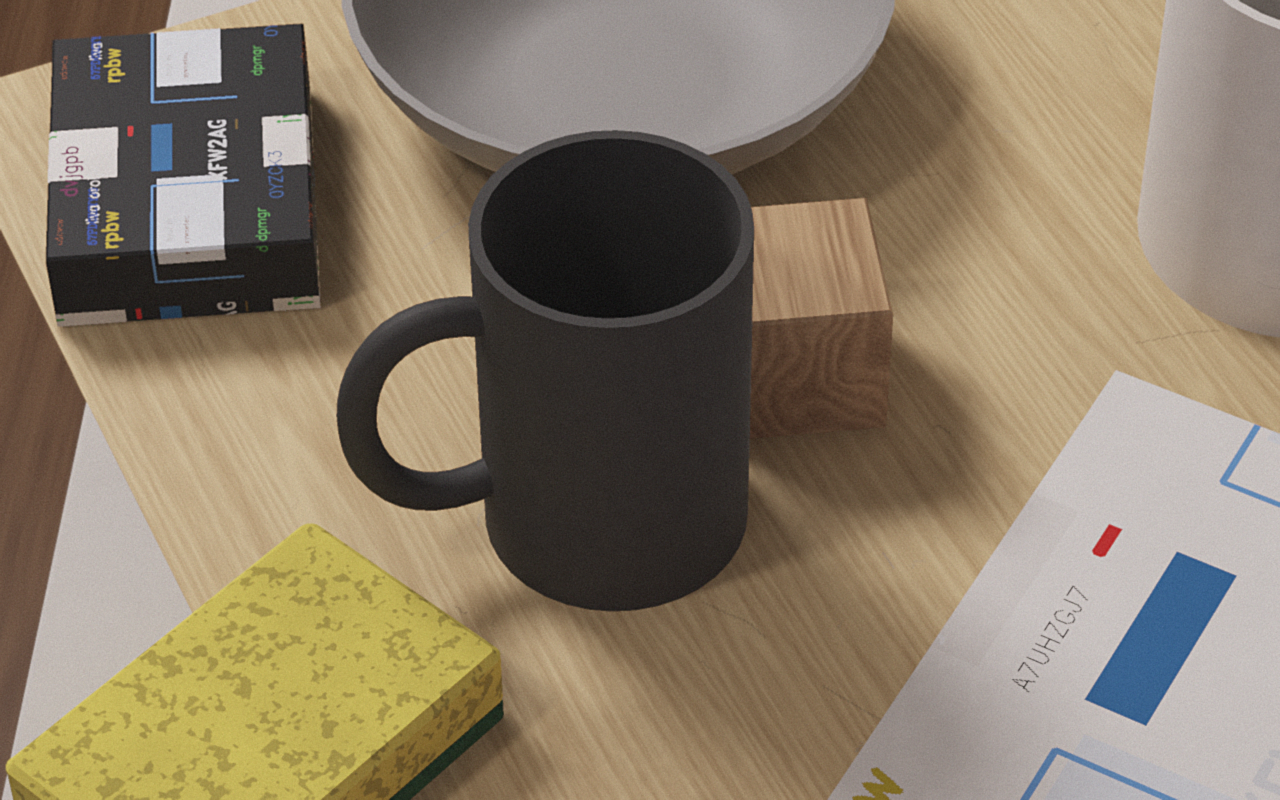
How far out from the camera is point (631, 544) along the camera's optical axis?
0.863 meters

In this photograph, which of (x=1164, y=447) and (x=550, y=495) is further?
(x=1164, y=447)

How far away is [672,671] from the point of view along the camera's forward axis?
868mm

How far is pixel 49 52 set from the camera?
203.5 centimetres

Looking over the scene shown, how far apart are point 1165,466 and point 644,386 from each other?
165 millimetres

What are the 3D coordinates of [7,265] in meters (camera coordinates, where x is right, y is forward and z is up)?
(-0.347, 1.912, 0.074)

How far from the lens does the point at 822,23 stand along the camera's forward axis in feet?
3.329

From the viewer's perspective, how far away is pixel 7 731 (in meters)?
1.689

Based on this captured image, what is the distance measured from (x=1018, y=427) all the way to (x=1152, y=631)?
76mm

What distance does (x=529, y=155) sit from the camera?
0.849 m

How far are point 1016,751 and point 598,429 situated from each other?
0.425 feet

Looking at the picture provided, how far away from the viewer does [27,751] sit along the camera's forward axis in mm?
820

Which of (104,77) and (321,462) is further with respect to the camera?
(104,77)

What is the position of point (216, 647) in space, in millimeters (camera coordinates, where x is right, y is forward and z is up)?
(-102, 841, -60)

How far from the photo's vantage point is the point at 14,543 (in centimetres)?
177.2

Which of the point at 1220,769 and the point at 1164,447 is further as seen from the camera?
the point at 1164,447

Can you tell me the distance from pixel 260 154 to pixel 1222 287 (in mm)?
266
